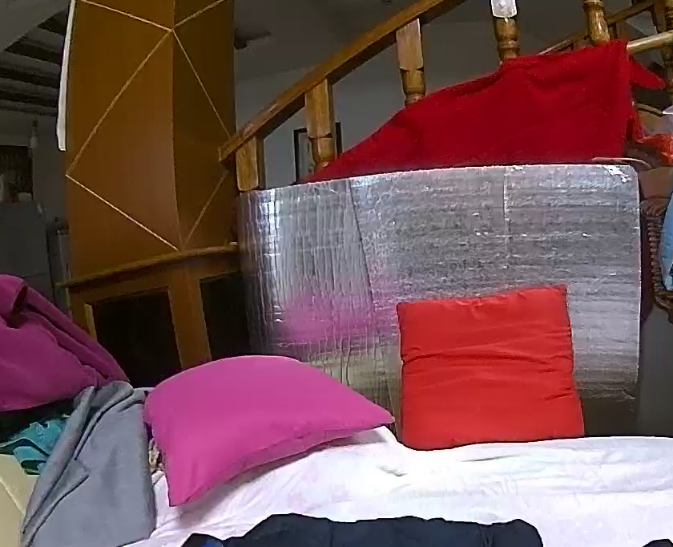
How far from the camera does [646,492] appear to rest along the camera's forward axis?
58.3 centimetres

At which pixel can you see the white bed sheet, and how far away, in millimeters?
(658, 503), 549 millimeters

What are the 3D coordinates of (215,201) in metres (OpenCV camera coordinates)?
(-0.323, -0.200, 1.293)

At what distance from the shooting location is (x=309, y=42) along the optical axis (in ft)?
13.514

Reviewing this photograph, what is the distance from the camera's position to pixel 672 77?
105.2 cm

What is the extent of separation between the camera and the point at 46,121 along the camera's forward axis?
14.179 ft

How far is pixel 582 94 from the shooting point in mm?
1050

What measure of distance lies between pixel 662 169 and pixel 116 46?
129.9 centimetres

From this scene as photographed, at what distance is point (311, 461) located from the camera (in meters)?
0.797

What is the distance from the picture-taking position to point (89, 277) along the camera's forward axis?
1.153 m

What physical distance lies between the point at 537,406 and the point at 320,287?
1.972 ft

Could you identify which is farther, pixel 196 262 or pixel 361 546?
pixel 196 262

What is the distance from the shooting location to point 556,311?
1.054 meters

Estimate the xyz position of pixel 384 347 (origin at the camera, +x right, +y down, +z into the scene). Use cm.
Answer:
(12.0, 18.6, 122.8)

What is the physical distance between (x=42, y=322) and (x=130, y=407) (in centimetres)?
28.8

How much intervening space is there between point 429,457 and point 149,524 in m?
0.529

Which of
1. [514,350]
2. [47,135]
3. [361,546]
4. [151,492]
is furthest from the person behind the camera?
[47,135]

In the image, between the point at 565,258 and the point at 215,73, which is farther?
the point at 215,73
